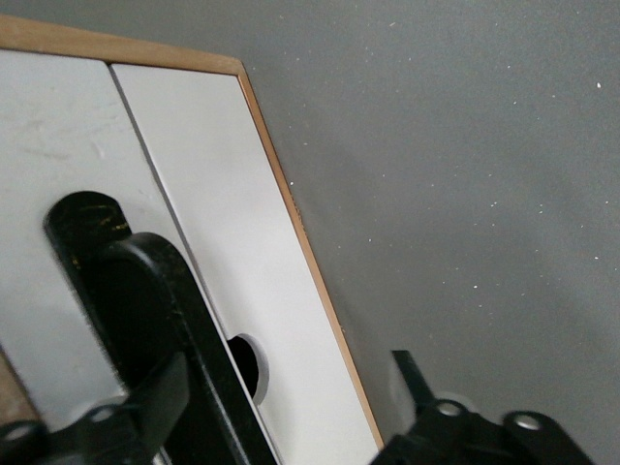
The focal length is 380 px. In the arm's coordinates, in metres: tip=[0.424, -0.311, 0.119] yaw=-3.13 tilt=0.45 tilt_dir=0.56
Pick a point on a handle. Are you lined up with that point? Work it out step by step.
Handle: at (144, 321)
Where the gripper would land: (289, 378)
Error right in the image: about -0.038 m
Error up in the image: about 0.040 m
Image right, in the arm's axes = (cos(yaw), sin(yaw)) = (cos(-3.13), sin(-3.13)) = (-1.000, -0.012)
Image up, in the arm's axes = (-sin(yaw), cos(yaw)) = (0.012, -1.000)
Move = error right * image right + error up * image up = -0.038 * (-1.000, -0.012) + 0.040 * (0.012, -1.000) = (0.038, -0.040) m
New position = tip + move = (0.424, -0.311) + (0.038, -0.040) = (0.462, -0.351) m
Distance to move = sqrt(0.038^2 + (-0.040)^2) = 0.055 m
Lined up (within 0.02 m)? 0.055 >= 0.02, so no
